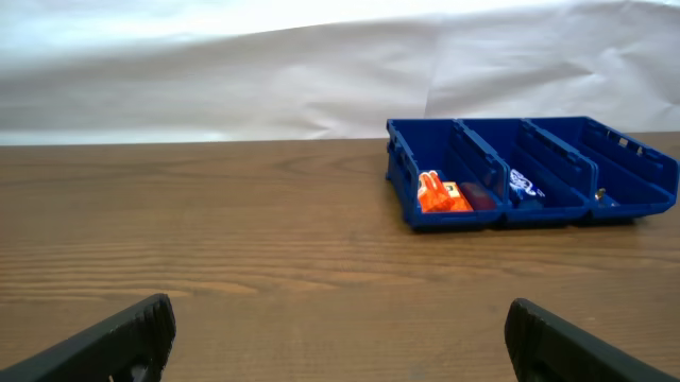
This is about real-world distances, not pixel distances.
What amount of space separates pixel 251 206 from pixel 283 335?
0.637ft

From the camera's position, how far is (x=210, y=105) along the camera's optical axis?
559 mm

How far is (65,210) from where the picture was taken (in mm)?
423

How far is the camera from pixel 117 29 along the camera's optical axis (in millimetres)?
497

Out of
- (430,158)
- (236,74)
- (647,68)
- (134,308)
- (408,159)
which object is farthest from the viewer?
(647,68)

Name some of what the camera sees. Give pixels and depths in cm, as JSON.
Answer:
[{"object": "white sheet", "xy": [213, 64], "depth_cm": 52.6}]

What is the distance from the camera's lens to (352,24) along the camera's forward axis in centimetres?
50.3

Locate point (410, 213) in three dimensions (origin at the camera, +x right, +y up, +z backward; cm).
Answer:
(8.7, -2.4, -38.1)

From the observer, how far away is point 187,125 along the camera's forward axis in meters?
0.57

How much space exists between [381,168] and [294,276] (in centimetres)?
25.0

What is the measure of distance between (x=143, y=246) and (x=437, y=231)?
32.4 cm

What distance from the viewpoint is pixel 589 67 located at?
1.862ft

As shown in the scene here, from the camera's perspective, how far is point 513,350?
0.09 m

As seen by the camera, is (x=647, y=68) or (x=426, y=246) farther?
(x=647, y=68)

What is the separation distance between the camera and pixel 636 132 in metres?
0.65

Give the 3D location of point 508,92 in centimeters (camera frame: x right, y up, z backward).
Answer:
(29.8, 16.8, -57.9)

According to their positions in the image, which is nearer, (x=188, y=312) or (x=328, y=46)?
(x=188, y=312)

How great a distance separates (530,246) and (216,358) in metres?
0.33
